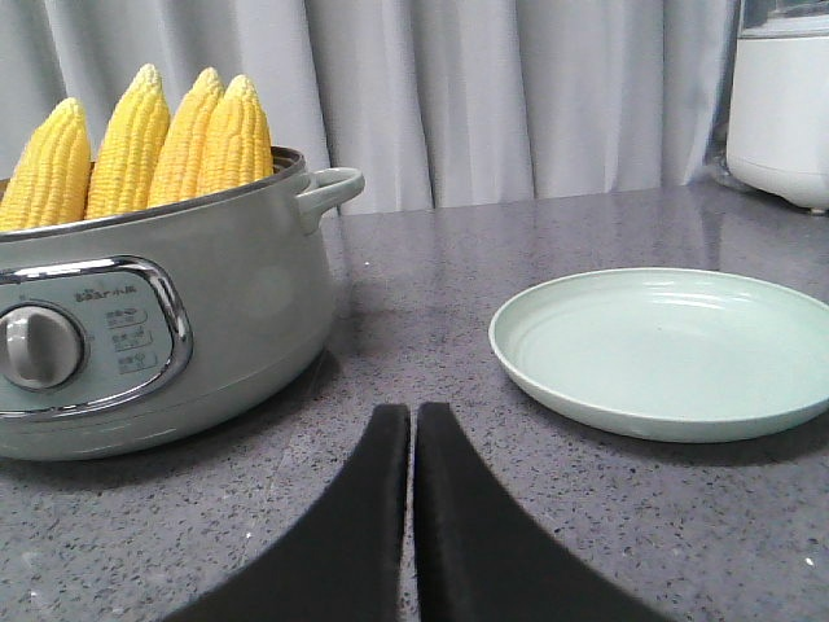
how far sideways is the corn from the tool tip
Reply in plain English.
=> The lateral move that lines the hand up with the corn is 18.5 centimeters left.
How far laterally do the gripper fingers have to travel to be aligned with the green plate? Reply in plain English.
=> The TCP must translate sideways to align with the green plate, by 15.7 centimeters right.
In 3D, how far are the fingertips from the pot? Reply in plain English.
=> The pot sits 23.7 centimeters from the gripper's fingertips.
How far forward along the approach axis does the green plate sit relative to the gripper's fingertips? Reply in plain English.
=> The approach depth from the fingertips to the green plate is about 24.9 centimeters.
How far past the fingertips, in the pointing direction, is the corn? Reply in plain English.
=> The approach depth from the fingertips to the corn is about 36.4 centimeters.
